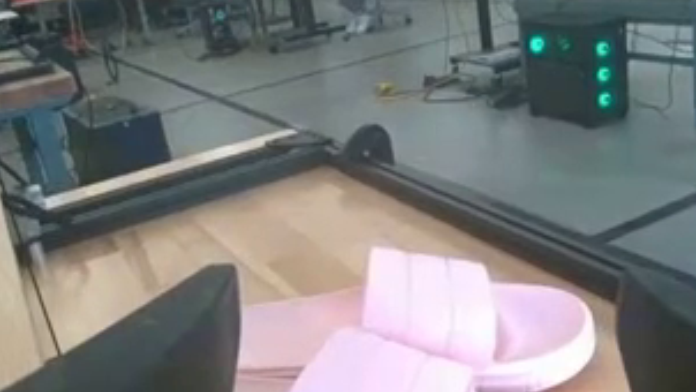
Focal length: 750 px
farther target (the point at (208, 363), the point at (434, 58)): the point at (434, 58)
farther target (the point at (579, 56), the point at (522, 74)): the point at (522, 74)
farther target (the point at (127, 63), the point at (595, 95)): the point at (127, 63)
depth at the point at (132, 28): 4.95 m
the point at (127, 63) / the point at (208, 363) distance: 5.16 m
